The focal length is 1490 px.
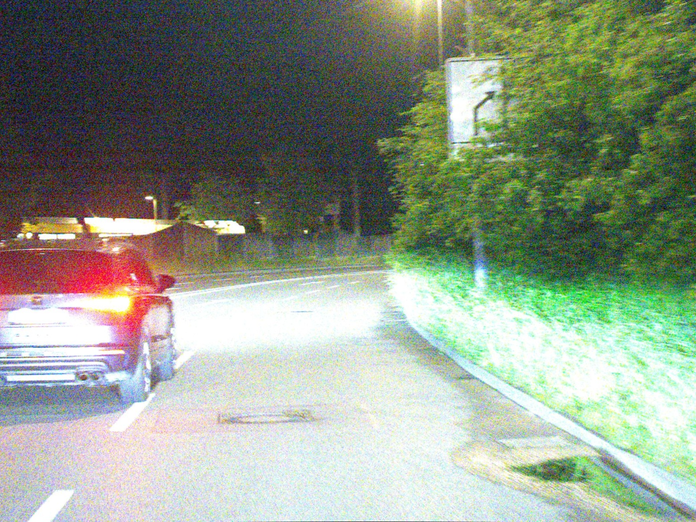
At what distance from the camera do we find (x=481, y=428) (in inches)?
471

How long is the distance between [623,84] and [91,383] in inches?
256

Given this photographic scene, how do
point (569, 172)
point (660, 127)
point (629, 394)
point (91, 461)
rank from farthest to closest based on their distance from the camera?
point (569, 172)
point (660, 127)
point (629, 394)
point (91, 461)

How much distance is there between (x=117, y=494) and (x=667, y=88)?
608 centimetres

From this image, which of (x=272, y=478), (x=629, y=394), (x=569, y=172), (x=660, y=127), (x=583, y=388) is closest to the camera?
(x=272, y=478)

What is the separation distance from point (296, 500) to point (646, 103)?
551 centimetres

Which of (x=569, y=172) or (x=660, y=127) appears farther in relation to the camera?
(x=569, y=172)

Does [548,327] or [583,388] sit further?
[548,327]

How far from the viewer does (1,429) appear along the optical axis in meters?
12.5

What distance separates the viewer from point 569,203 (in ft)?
55.4

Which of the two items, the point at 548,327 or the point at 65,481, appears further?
the point at 548,327

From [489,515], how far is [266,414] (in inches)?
209

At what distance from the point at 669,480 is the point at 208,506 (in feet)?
8.89

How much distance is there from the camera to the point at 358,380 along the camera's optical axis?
16.5 m

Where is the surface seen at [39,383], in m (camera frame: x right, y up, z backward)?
(-2.70, -1.06, -13.07)

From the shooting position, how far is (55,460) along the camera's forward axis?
418 inches

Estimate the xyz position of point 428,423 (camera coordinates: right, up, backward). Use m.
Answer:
(0.67, -1.35, -12.47)

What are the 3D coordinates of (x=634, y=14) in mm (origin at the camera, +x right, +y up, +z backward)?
(3023, 2581, -15665)

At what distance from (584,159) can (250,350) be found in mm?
5705

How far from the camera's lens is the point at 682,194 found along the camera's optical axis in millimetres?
13642

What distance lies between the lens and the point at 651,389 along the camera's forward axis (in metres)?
11.2

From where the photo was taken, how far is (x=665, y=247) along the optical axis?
1532 centimetres

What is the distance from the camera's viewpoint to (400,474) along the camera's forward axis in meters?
9.91
